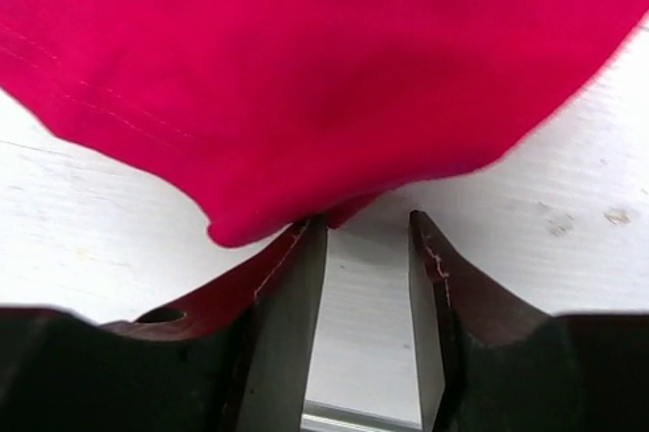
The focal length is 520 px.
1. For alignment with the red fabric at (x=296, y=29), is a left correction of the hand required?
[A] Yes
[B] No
[A] Yes
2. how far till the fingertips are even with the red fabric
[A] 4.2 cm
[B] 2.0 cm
[B] 2.0 cm
